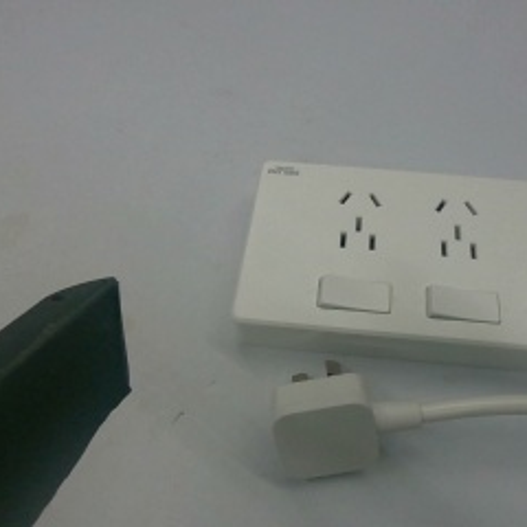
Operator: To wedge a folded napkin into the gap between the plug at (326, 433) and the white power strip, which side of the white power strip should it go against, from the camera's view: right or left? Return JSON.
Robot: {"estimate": "left"}
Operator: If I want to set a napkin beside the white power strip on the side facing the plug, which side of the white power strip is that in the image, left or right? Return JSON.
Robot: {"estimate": "left"}
